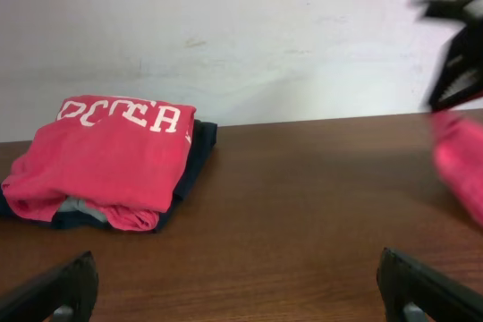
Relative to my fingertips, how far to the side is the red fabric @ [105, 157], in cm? 15.9 to the left
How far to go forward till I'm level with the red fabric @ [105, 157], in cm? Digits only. 23.9
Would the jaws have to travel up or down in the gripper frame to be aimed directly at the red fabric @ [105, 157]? down
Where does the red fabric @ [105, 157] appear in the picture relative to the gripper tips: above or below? above
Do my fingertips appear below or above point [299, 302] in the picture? above
